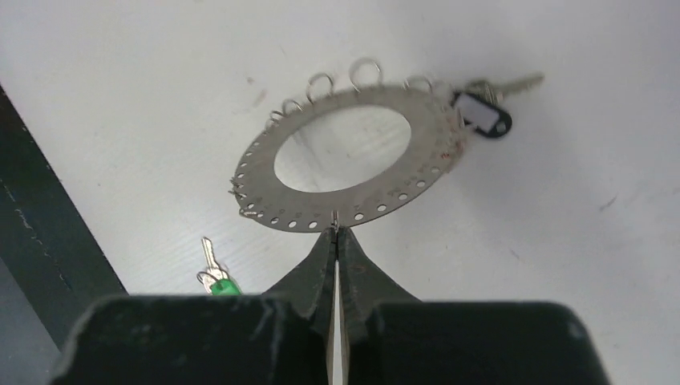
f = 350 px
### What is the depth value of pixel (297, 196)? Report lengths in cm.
18.9 centimetres.

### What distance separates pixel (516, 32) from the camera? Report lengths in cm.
23.0 centimetres.

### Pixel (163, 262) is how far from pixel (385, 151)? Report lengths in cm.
24.0 centimetres.

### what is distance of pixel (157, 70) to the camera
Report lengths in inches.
11.8 inches.

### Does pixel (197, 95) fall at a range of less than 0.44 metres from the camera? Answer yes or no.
Yes.

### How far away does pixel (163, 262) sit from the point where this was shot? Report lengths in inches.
13.2 inches.

